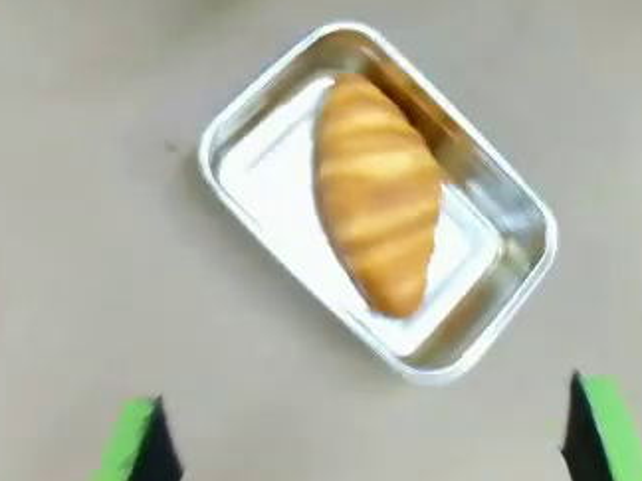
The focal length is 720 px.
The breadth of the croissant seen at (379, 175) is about 6.9 cm.
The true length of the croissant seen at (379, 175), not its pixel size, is 12.6 cm.
